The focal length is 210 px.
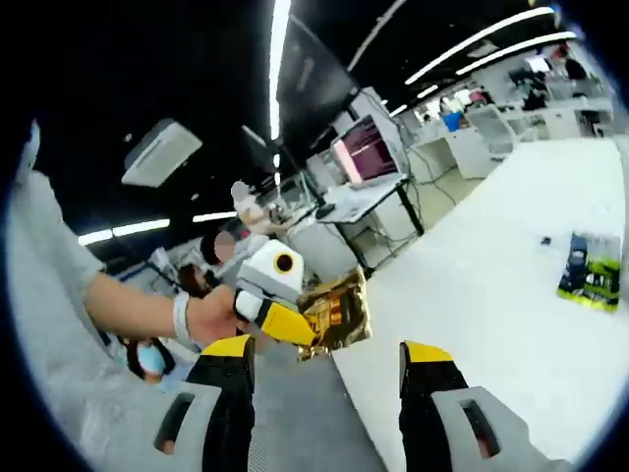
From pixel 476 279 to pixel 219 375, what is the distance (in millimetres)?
358

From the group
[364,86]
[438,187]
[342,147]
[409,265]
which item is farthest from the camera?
[364,86]

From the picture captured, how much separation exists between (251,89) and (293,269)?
2.90 metres

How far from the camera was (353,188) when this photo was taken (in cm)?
89.7

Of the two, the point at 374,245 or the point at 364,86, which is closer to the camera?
the point at 374,245

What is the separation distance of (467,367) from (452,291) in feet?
0.47

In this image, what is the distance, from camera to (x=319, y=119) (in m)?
0.67

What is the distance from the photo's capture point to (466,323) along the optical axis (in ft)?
0.75

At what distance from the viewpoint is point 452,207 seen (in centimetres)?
208.8

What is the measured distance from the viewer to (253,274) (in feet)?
0.74

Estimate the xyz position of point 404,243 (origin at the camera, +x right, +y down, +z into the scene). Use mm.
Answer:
(788, -29, 2049)

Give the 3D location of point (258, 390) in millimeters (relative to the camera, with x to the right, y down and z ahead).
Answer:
(-140, 294, 331)

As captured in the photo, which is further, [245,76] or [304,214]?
[245,76]

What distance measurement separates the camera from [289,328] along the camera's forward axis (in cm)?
13.9

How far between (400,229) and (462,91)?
483.3 centimetres

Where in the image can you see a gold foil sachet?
(334, 312)

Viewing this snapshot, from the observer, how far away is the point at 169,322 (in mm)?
216

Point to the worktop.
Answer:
(511, 295)

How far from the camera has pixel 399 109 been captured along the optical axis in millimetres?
4266
